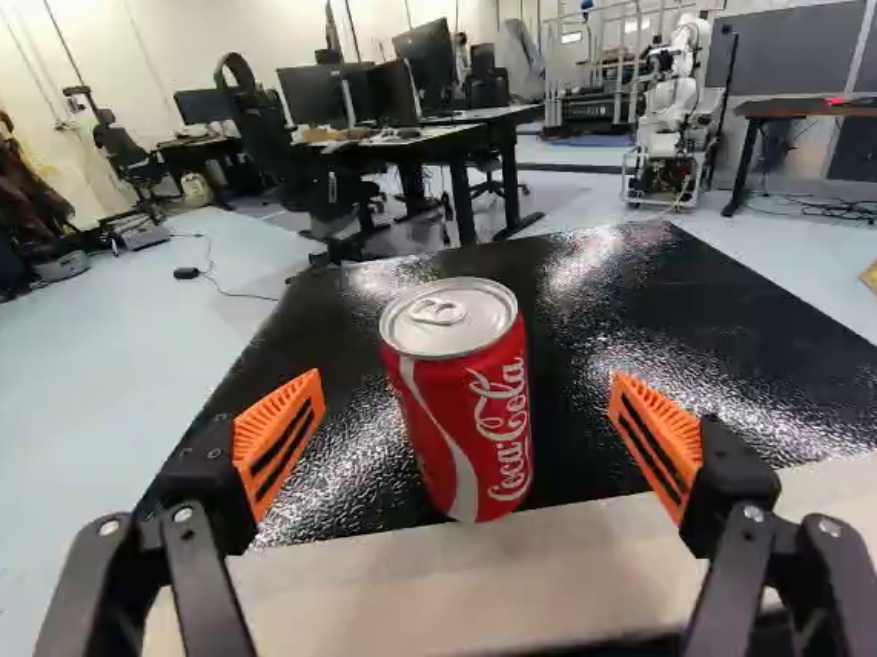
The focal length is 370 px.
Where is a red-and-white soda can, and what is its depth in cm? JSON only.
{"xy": [466, 418], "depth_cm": 13.9}
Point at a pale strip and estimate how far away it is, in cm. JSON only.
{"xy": [466, 582], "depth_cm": 15.3}
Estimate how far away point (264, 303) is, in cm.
218.1
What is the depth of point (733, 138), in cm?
265.8
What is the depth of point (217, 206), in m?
4.720
